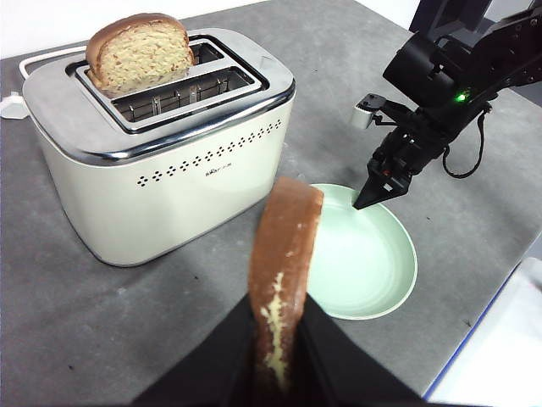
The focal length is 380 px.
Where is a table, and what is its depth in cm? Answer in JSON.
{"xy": [102, 331], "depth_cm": 39.2}
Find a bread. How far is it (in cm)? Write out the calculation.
Location: (284, 264)
Opposite edges: (248, 288), (306, 298)
Apparent size = sqrt((306 - 248)**2 + (298 - 288)**2) = 59 px
Real size ~ 1.5 cm
Distance from the camera = focal length * real size / apparent size = 380 * 1.5 / 59 = 9.7 cm
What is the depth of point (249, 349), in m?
0.093
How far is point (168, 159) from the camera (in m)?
0.337
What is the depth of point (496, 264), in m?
0.548
